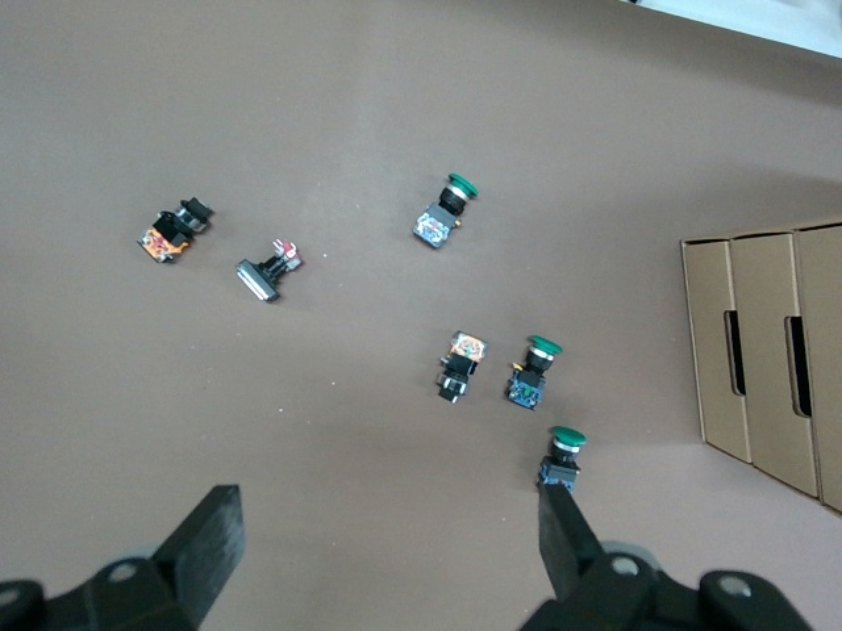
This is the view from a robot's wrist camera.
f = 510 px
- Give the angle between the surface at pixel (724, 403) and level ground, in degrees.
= 89
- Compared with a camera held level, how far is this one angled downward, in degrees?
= 86
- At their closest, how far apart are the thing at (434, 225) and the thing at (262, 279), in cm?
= 12.7
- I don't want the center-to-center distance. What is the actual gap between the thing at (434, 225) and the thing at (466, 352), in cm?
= 9.5
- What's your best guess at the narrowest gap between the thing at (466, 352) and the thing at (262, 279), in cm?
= 18.7
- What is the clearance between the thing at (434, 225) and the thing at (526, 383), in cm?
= 14.4
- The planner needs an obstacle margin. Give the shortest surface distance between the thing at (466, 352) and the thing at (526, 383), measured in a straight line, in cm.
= 4.0
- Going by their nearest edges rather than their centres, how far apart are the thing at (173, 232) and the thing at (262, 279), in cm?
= 5.8
